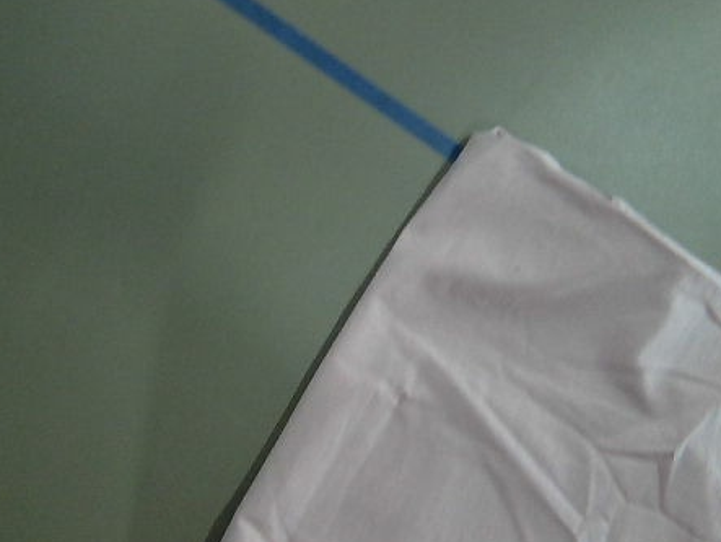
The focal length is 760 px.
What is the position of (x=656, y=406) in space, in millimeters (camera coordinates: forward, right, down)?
(376, 146, 67)

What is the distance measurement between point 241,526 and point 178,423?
52mm

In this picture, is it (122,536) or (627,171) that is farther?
(627,171)

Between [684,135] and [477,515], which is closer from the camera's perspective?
[477,515]

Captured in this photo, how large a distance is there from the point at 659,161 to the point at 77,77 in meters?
0.29

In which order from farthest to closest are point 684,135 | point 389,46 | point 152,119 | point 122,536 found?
point 684,135 → point 389,46 → point 152,119 → point 122,536

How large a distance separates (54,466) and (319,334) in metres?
0.12

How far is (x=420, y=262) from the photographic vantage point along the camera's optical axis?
35.7 centimetres

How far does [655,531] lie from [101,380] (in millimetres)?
269

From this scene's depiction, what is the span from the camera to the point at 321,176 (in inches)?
13.90

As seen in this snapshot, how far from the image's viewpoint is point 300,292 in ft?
1.12

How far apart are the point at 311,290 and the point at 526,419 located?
0.390 feet

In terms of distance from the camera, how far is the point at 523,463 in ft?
1.16

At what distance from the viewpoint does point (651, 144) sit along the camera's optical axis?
0.40 m

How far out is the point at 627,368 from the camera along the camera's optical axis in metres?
0.38

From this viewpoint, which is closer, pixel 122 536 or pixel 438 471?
pixel 122 536

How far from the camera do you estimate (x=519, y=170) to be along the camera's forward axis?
379 millimetres

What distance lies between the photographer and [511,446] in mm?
353

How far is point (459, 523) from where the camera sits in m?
0.34

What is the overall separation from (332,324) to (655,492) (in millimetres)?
179

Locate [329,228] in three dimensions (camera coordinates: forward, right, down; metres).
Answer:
(0.349, -0.014, -0.019)

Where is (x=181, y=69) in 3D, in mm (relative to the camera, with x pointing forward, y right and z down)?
(346, -81, -91)

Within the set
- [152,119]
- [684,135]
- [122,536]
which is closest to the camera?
[122,536]
